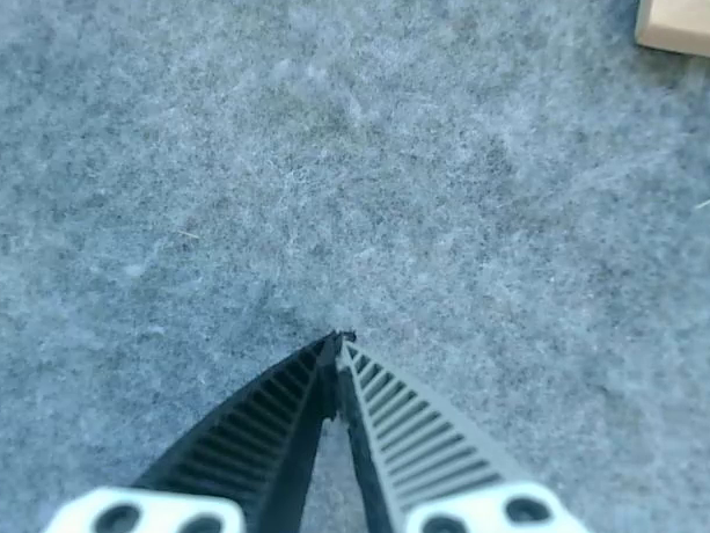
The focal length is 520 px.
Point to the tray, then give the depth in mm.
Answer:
[686,23], 127 mm

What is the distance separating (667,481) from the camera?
0.406ft

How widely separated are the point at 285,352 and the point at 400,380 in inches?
1.54

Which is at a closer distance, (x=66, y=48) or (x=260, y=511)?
(x=260, y=511)

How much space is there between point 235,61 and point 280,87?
0.57 inches

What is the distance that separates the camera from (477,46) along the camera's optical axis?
140 mm

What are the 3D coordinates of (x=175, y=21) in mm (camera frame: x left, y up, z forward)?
(49, 67, 145)

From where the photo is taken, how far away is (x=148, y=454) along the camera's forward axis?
13.1 cm

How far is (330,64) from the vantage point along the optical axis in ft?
0.464

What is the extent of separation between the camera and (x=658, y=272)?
13.0 cm

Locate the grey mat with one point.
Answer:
(273, 168)

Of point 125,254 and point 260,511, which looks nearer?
point 260,511

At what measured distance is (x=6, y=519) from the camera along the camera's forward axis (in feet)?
0.428

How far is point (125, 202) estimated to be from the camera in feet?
0.456

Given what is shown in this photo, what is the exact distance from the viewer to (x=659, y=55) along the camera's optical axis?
13.7 centimetres

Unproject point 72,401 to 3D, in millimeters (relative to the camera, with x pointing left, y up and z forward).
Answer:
(72, -34, 133)

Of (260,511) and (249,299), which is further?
(249,299)

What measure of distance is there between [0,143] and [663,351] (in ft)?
0.590

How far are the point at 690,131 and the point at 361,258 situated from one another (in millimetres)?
89
